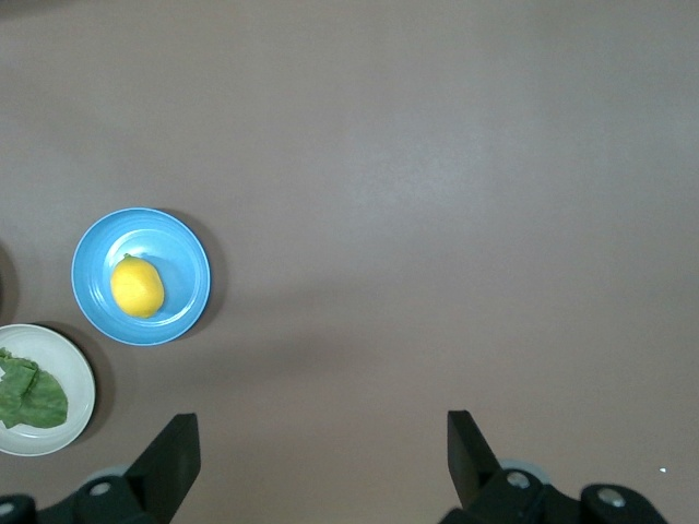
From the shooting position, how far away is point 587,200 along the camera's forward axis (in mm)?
612

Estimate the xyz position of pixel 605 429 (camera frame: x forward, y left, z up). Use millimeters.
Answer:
(641, -389, -254)

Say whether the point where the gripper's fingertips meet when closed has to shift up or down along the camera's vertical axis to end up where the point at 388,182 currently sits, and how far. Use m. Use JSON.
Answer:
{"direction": "up", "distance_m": 0.177}

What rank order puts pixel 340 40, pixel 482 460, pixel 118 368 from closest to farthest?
1. pixel 482 460
2. pixel 340 40
3. pixel 118 368

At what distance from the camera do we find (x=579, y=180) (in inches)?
23.99

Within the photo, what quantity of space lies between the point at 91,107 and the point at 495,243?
61.7 cm

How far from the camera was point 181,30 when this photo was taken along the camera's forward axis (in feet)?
1.945

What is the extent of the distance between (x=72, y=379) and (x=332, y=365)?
0.388m

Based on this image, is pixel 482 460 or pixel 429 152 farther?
pixel 429 152

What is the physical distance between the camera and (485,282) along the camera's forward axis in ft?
2.040

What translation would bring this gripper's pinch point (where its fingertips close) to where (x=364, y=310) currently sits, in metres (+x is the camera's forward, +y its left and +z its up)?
(0.462, -0.029, -0.009)

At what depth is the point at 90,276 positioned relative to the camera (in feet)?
1.993

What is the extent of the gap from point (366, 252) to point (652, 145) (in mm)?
442

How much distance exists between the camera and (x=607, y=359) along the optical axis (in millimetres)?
632

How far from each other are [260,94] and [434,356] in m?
0.458

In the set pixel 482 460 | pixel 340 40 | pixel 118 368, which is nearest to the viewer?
pixel 482 460

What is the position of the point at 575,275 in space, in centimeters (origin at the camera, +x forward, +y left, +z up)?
(62.1, -33.0, -1.7)

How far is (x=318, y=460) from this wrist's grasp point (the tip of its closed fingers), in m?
0.541

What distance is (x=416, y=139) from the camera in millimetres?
605

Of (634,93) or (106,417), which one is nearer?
(634,93)

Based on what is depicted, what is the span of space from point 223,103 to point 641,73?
598 mm

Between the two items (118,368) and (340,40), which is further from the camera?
(118,368)

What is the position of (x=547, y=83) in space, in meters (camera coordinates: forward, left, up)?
(0.598, -0.280, 0.258)

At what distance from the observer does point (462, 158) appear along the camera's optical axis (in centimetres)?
60.7

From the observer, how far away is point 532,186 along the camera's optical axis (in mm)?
610

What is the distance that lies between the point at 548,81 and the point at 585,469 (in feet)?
1.927

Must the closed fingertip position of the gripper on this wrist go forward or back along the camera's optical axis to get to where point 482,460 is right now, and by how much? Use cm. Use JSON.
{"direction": "back", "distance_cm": 4.8}
